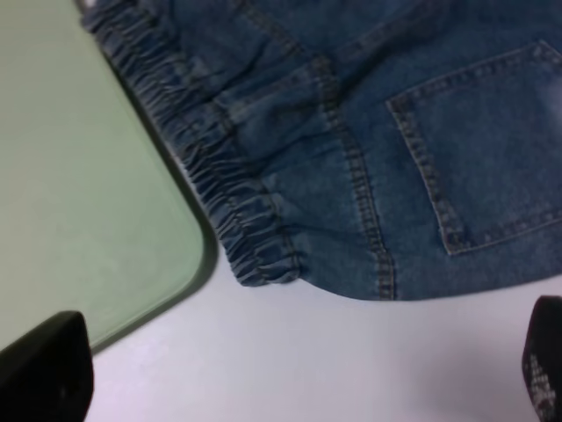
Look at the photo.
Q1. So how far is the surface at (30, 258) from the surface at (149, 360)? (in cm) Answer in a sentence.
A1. That's roughly 10.9 centimetres.

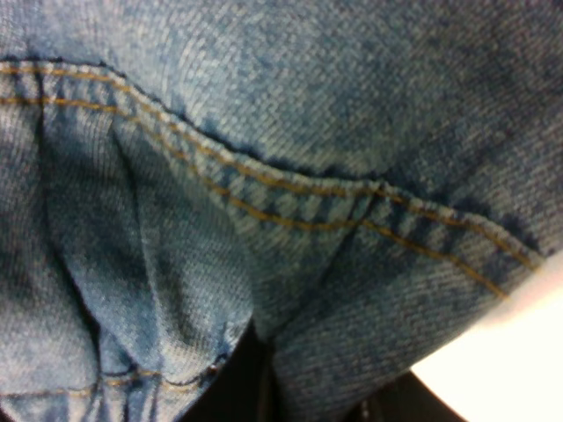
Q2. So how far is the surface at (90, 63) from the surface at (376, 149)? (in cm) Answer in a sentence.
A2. That's roughly 5.6 centimetres.

